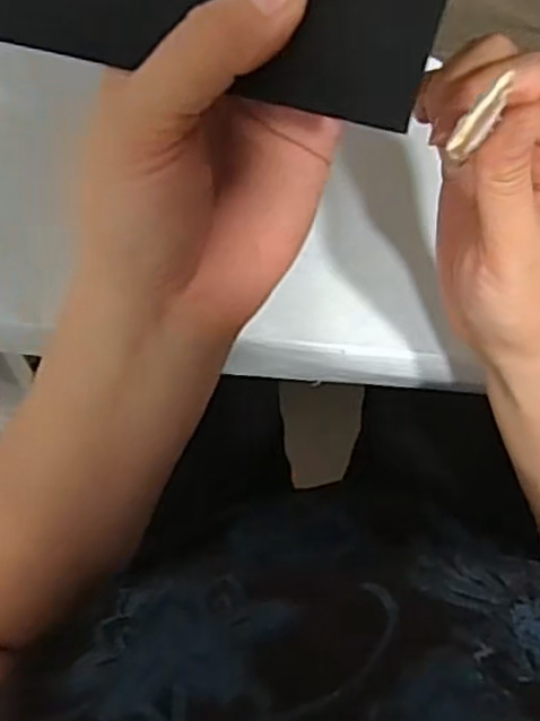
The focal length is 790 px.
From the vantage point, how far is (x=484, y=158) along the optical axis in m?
0.26

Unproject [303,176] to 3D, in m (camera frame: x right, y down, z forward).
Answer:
(0.012, -0.059, 0.255)

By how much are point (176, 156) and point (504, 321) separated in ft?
0.47

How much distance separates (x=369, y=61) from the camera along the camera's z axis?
0.20 meters

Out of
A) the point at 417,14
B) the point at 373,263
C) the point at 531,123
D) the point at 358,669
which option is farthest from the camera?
the point at 373,263

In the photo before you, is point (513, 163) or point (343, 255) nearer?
point (513, 163)

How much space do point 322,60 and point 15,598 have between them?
0.25 meters

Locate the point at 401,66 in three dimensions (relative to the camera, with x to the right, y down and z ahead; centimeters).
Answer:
(3.3, -7.2, 19.2)

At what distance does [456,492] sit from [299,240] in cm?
32.5

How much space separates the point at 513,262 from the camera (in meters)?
0.28

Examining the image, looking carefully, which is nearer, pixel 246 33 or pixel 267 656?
pixel 246 33

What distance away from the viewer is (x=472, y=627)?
0.29m

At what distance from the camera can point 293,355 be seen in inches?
18.21

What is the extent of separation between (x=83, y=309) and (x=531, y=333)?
16.6 cm

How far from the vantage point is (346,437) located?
65.3 centimetres

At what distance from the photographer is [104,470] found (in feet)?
0.98

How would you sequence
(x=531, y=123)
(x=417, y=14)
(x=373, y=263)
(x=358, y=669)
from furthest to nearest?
(x=373, y=263) > (x=358, y=669) > (x=531, y=123) > (x=417, y=14)

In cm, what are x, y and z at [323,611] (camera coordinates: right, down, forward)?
(2.2, 9.8, 30.8)

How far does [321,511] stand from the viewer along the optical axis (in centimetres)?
54.0

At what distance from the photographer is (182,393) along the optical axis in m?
0.28

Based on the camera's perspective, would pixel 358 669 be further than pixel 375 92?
Yes

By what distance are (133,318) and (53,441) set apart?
6.8 cm

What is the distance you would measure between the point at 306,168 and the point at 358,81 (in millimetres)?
58
